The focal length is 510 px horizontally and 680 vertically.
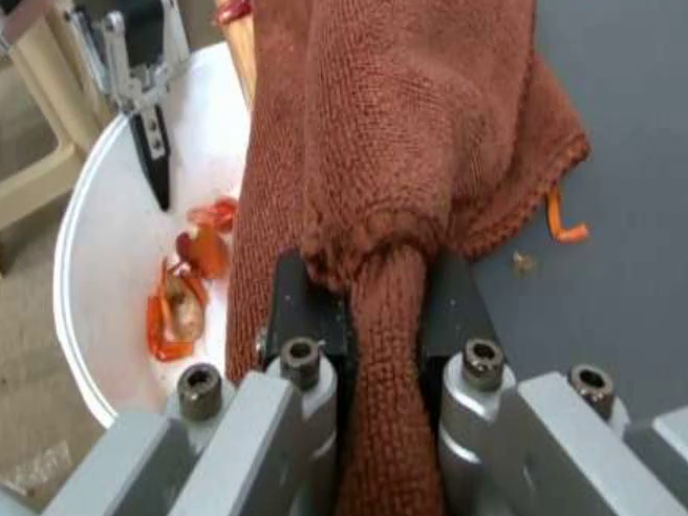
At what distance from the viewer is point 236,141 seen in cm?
39.0

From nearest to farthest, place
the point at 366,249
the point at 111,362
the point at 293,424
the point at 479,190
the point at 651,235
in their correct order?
the point at 293,424, the point at 366,249, the point at 479,190, the point at 651,235, the point at 111,362

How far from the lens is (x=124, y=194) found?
347 mm

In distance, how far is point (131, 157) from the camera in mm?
351

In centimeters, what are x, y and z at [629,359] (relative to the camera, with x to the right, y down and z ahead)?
(8.4, 2.2, 15.5)

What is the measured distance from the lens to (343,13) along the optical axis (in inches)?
5.22

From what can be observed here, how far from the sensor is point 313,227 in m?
0.109

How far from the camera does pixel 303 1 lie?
16.5cm

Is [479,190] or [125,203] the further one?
[125,203]

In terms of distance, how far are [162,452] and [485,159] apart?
9.9cm

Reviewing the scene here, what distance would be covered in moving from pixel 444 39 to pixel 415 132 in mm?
34

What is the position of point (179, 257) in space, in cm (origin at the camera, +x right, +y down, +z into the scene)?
(-12.3, 0.0, 37.8)

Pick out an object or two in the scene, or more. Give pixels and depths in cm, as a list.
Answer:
- towel (401,76): 12.2 cm

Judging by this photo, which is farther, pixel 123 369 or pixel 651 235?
pixel 123 369

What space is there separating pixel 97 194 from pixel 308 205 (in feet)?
0.884

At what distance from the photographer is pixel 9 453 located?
0.852 metres

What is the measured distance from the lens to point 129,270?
1.138 ft

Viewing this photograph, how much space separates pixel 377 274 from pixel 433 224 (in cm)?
1.5
